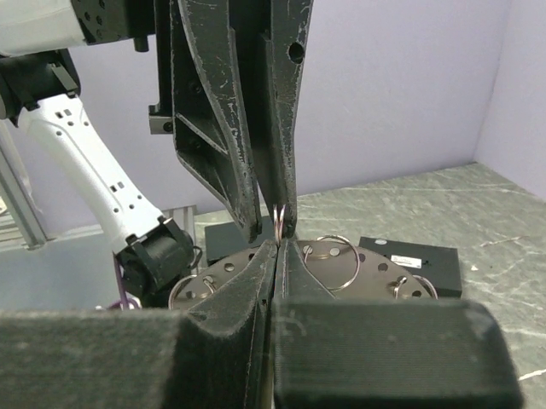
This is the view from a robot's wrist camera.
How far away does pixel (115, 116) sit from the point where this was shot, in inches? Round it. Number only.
27

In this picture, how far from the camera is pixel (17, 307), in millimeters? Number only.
595

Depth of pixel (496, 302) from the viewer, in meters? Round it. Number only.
0.52

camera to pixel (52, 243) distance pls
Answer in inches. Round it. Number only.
29

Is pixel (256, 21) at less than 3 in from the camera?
Nope

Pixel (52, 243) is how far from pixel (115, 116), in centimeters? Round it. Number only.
28

